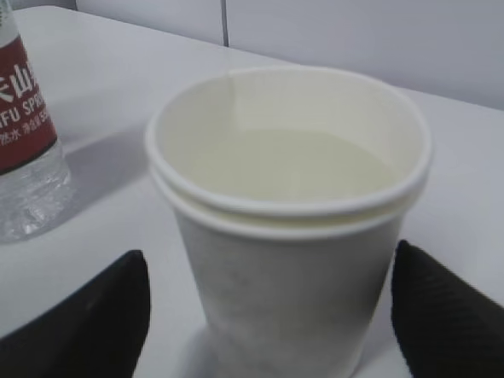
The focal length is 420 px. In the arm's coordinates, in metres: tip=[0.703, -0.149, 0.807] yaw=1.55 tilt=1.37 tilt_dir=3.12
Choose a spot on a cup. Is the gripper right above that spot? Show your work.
Cup: at (290, 235)
Where the gripper would land: (269, 360)
Gap right in the image ≈ 0.003 m
Gap up in the image ≈ -0.022 m (measured parallel to the ground, though from here the point appears above the landing spot)
Image right, in the arm's axes = (cos(yaw), sin(yaw)) = (cos(1.55), sin(1.55)) = (0.021, 1.000)
Image up, in the arm's axes = (-sin(yaw), cos(yaw)) = (-1.000, 0.021)
Move = gap right * image right + gap up * image up = 0.003 * (0.021, 1.000) + (-0.022) * (-1.000, 0.021) = (0.022, 0.003) m
Target = tip + move = (0.703, -0.149) + (0.022, 0.003) = (0.725, -0.146) m
Length of the move = sqrt(0.022^2 + 0.003^2) = 0.022 m
Lined up (within 0.02 m)? 0.022 >= 0.02, so no
